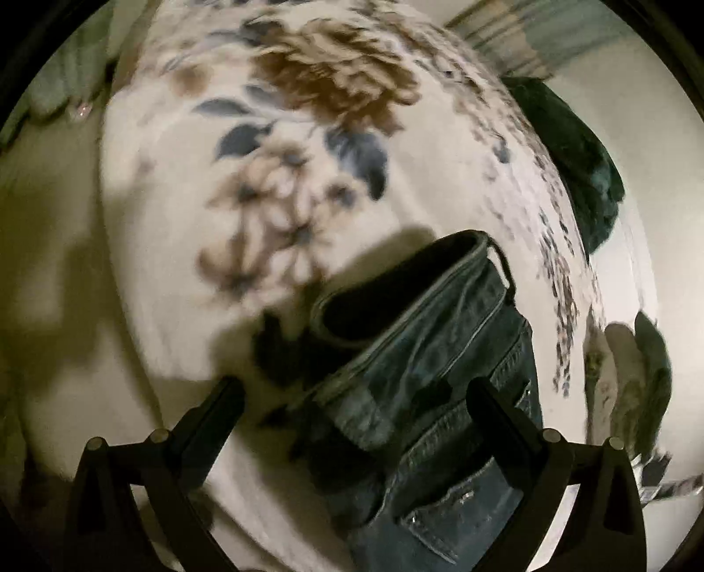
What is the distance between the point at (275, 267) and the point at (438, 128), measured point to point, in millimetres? 171 millimetres
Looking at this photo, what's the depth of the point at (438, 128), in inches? 6.8 inches
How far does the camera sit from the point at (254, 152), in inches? 4.0 inches
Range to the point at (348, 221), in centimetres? 12.1 centimetres
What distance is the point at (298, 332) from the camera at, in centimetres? 10.3 centimetres
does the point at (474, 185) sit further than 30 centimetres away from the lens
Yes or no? no
